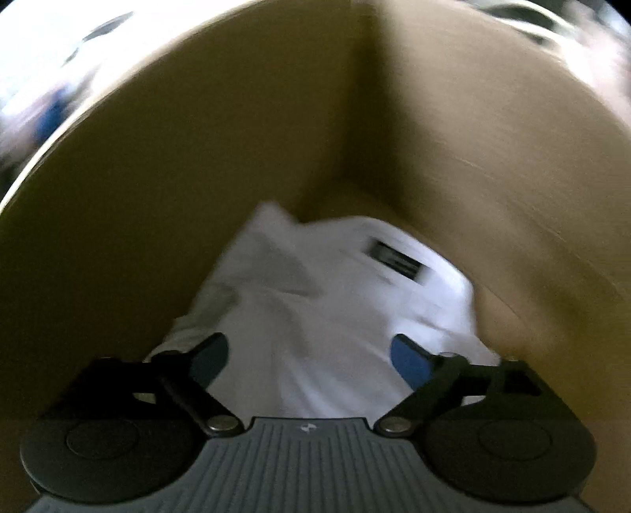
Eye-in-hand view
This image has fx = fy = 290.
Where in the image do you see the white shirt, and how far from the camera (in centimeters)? x=327, y=300, 22.7 centimetres
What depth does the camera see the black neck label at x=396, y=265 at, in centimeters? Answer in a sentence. The camera is 24.9 centimetres from the black neck label at x=396, y=265.
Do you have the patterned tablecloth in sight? No
